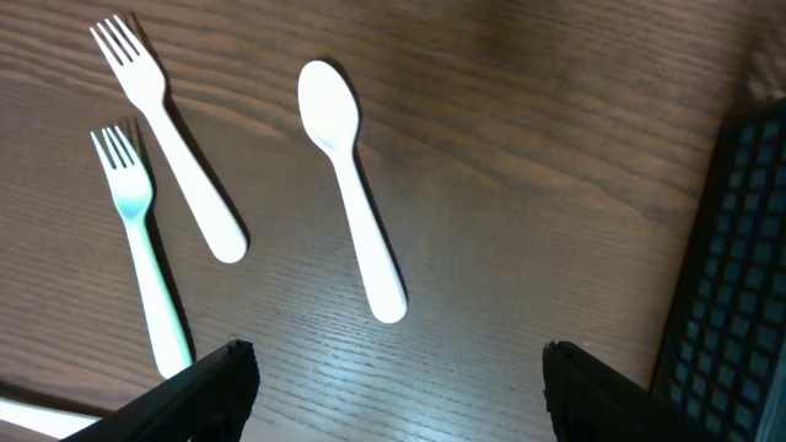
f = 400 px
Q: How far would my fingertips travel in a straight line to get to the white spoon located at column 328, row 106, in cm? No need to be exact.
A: about 18cm
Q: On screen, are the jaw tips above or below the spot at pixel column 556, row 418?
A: above
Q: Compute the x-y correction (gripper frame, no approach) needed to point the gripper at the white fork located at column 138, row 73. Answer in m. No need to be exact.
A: left 0.16m; up 0.05m
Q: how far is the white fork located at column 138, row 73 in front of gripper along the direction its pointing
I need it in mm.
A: about 186mm
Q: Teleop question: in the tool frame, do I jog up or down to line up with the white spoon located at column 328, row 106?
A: up
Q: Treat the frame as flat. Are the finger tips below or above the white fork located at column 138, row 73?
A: below
